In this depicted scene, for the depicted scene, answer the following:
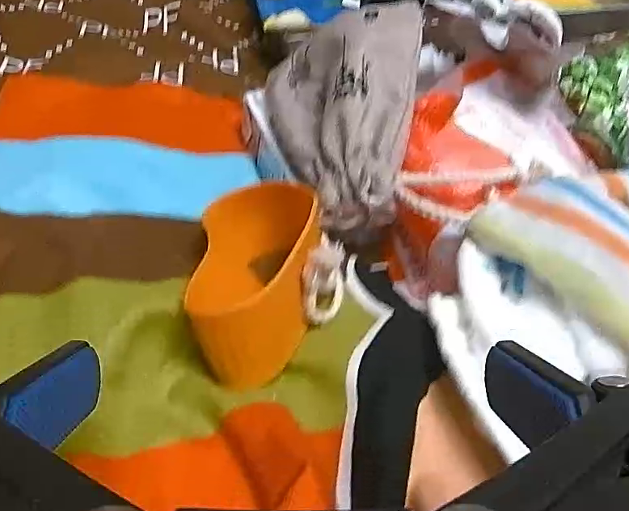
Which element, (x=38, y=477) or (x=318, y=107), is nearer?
(x=38, y=477)

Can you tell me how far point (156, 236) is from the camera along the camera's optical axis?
28.8 centimetres

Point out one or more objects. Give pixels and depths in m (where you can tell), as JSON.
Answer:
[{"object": "grey drawstring pouch", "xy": [351, 129], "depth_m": 0.293}, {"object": "striped cloth", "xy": [601, 275], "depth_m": 0.221}, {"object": "orange cup", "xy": [254, 291]}, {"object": "orange-and-white cloth", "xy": [456, 145], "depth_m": 0.323}, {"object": "black strap", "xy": [387, 396], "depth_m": 0.221}]

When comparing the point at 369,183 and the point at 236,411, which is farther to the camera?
the point at 369,183

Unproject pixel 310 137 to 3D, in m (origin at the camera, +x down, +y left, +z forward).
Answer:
(-0.062, 0.002, 0.319)

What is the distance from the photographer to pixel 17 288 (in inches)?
9.09

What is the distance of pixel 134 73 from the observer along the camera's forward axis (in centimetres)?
39.9

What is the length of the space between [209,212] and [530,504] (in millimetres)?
223

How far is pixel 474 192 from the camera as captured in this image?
0.300m

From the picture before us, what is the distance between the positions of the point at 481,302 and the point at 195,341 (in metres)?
0.115

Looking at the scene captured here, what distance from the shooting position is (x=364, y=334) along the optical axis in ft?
0.791

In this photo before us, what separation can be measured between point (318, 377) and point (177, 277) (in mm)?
71

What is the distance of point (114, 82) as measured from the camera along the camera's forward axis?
385 mm

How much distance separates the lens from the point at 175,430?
0.207 meters

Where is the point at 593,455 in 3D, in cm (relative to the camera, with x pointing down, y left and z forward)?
(2.9, -3.9, 7.5)

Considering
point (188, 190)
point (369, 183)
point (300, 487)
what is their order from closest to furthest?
point (300, 487), point (369, 183), point (188, 190)

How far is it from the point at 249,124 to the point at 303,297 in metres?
0.180

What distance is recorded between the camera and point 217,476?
0.647ft
